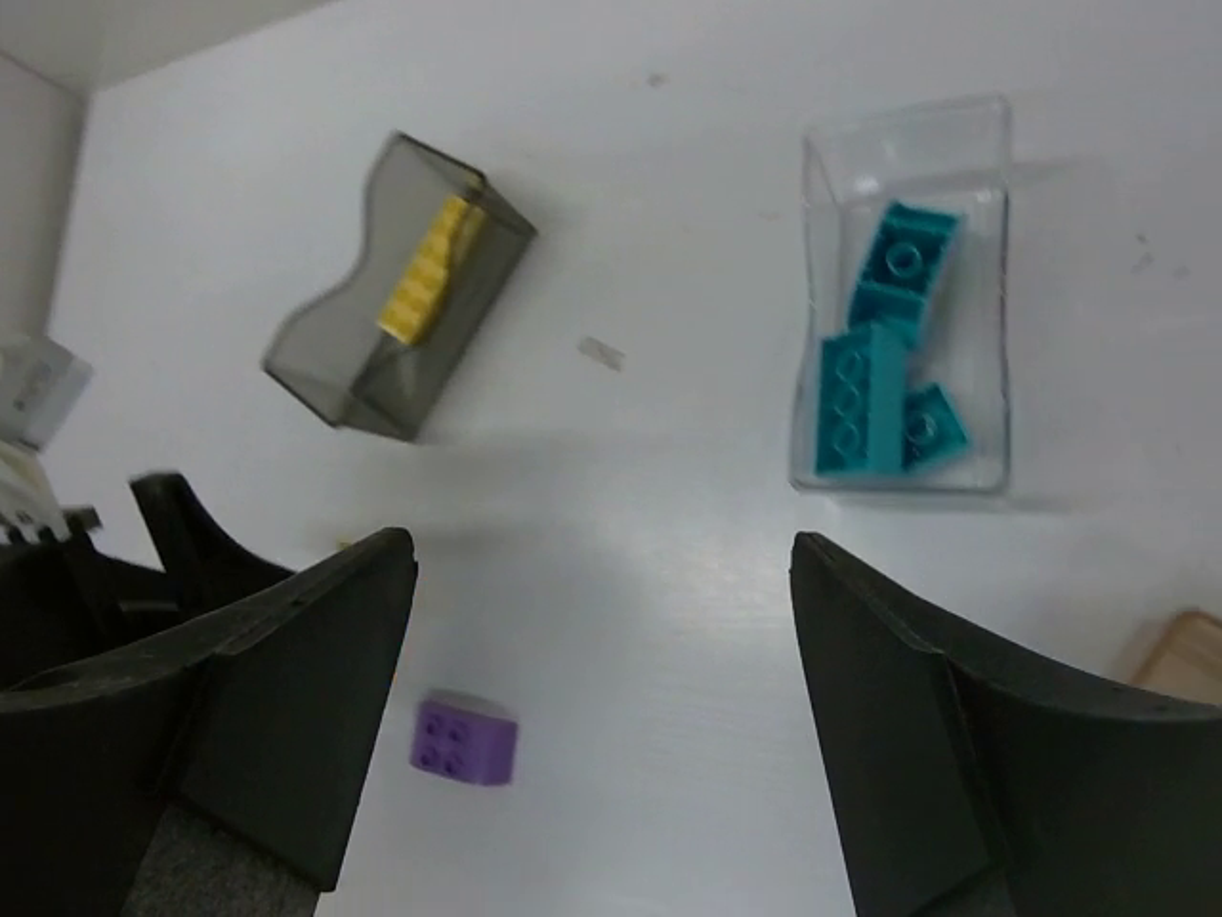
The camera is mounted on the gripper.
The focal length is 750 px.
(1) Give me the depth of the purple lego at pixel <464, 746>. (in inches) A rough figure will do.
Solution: 15in
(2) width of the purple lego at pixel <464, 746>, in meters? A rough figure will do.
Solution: 0.03m
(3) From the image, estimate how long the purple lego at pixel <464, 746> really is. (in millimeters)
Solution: 53mm
